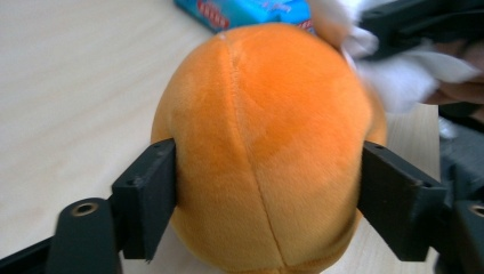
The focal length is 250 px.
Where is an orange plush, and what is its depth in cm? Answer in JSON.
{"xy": [269, 114], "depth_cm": 7.6}
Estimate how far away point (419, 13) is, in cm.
10.8
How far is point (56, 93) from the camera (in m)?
0.205
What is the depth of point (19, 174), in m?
0.156
